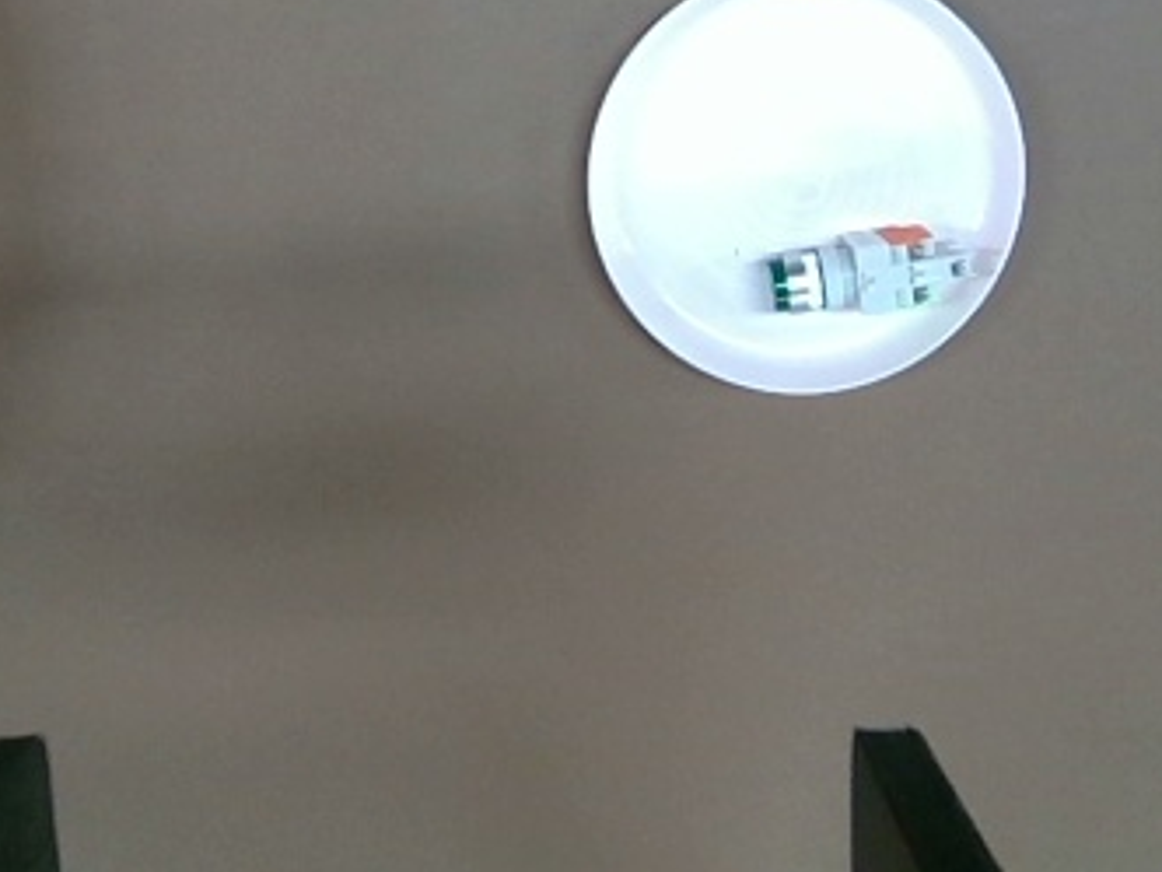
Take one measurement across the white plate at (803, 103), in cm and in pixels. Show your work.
Physical span ≈ 18.6 cm
Edge pixels: (589, 178), (1023, 178)
Span in the image = 1023 − 589 = 434 px
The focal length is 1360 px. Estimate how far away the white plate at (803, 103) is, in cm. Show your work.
Depth = focal length × physical span / span in the image = 1360 × 18.6 / 434 = 58.3 cm
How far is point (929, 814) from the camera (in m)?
0.127
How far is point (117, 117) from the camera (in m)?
0.599
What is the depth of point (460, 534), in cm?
62.6
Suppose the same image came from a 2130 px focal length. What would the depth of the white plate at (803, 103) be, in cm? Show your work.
Depth = focal length × physical span / span in the image = 2130 × 18.6 / 434 = 91.3 cm
